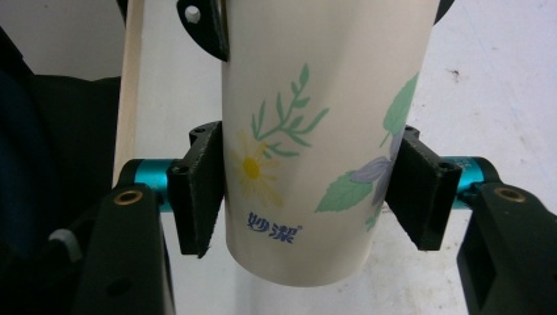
From the viewpoint of this photo, the cup at (322, 146) is 2.7in away.
The image puts point (150, 21) at a depth of 8.9in.
Between point (547, 114) and point (250, 85), the nearer to the camera turns out to be point (250, 85).
The z-distance from the camera to point (444, 175) is 2.7in.
Comparing point (401, 49) with point (80, 122), the nearer to the camera is point (401, 49).
